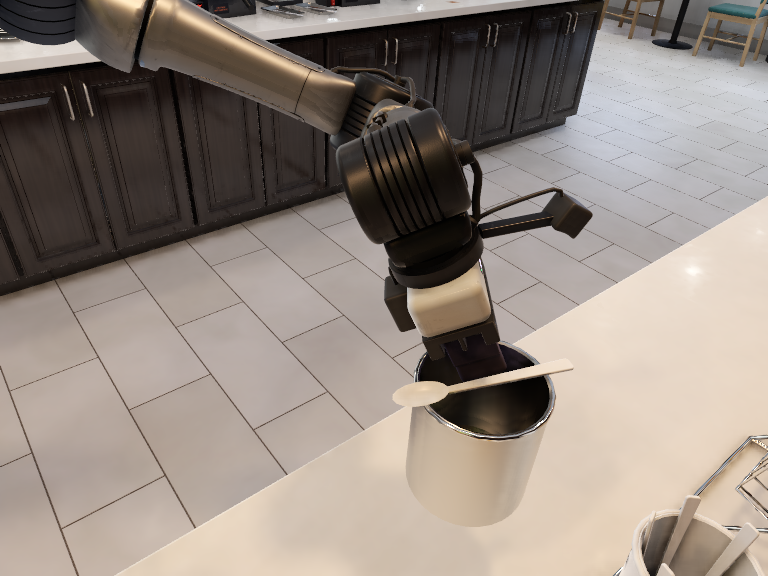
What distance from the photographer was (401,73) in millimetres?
2978

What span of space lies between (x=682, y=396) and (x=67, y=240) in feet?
7.536

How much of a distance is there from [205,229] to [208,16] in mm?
2310

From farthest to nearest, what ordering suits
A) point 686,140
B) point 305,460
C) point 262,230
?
point 686,140 → point 262,230 → point 305,460

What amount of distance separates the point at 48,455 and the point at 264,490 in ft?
4.707

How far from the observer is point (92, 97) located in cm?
212.7

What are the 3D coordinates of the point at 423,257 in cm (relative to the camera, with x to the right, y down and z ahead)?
(2.7, -2.1, 40.1)

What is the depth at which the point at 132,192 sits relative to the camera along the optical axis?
7.865ft

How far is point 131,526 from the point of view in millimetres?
1578

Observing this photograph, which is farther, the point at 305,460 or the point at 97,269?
the point at 97,269

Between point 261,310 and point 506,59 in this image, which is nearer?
point 261,310

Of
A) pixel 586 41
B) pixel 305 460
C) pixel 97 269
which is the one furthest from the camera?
pixel 586 41

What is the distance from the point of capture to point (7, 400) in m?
1.915

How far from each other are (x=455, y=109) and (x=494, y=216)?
0.727 metres

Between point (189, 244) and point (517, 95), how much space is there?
2232 mm

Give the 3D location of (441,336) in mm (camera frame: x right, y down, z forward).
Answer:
(41, 34, 412)

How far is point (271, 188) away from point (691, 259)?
2.109 metres

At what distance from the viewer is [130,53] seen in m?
0.575

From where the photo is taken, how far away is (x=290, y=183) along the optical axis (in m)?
2.885

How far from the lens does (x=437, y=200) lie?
364 millimetres

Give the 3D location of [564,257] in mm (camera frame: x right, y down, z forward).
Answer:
(869, -147, 2791)

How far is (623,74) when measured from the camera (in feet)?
17.862

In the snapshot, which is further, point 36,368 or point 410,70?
point 410,70
